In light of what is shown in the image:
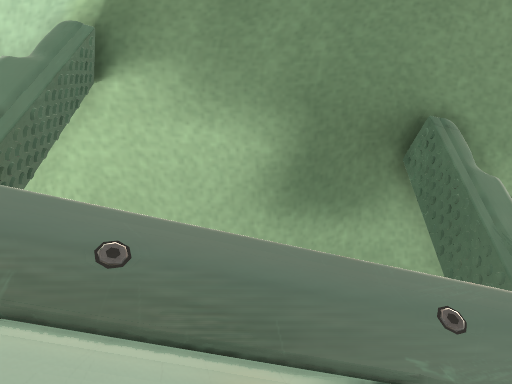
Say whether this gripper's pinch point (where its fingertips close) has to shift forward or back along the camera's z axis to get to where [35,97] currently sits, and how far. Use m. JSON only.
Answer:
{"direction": "back", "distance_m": 0.048}

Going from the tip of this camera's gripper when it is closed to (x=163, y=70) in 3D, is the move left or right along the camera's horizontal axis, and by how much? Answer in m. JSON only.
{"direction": "left", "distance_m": 0.034}

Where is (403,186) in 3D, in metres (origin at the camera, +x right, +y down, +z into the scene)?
(0.055, -0.002, 0.166)

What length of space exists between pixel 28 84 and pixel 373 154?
0.371ft

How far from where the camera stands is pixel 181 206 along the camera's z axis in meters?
0.158

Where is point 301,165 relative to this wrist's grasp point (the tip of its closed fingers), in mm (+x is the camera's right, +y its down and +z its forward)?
(14, 22, 11)

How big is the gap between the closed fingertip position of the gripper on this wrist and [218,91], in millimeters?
16

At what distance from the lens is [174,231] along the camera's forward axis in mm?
65

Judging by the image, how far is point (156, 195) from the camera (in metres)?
0.157

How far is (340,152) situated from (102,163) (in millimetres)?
84

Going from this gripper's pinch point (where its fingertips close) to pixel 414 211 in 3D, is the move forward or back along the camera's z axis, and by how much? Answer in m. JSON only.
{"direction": "forward", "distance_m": 0.018}

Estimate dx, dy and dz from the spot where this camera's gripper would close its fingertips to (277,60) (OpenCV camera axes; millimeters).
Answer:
(5, -14, 3)

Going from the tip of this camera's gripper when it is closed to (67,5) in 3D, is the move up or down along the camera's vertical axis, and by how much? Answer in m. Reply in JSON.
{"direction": "up", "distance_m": 0.029}

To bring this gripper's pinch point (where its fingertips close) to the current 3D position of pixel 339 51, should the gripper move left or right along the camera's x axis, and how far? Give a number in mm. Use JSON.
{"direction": "right", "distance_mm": 26}

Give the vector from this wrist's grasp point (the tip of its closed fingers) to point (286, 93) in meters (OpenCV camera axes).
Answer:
(0.008, -0.003, 0.005)

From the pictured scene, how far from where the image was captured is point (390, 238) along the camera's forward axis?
16.9 cm

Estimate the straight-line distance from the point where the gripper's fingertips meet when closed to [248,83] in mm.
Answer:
9

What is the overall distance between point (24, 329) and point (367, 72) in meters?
0.137

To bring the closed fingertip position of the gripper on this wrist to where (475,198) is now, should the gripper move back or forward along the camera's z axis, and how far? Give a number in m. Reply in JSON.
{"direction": "back", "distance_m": 0.030}

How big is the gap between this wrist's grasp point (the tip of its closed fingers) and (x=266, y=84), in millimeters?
7
